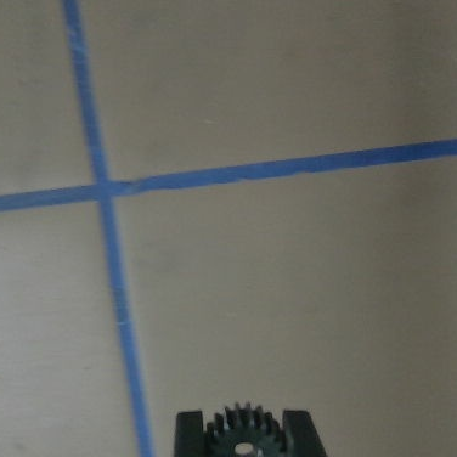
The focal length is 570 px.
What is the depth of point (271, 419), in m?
0.149
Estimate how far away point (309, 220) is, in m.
0.345
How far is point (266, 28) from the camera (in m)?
0.329
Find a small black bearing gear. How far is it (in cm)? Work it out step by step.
Pixel: (244, 438)
Opposite edges: (206, 449), (283, 449)
Span in the image = 283 − 206 = 77 px
Real span ≈ 1.8 cm
Depth = focal length × real span / span in the image = 570 × 1.8 / 77 = 13.3 cm
